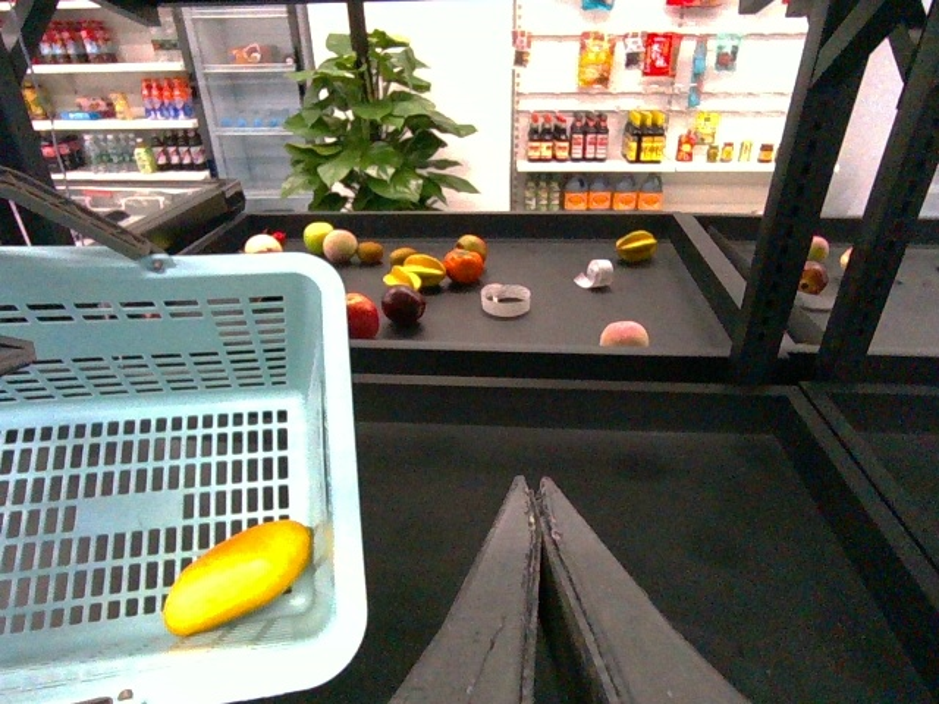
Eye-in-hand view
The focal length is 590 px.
Find which of the mango located at x=253, y=565 and the pale blue basket lies farther from the camera.
pale blue basket
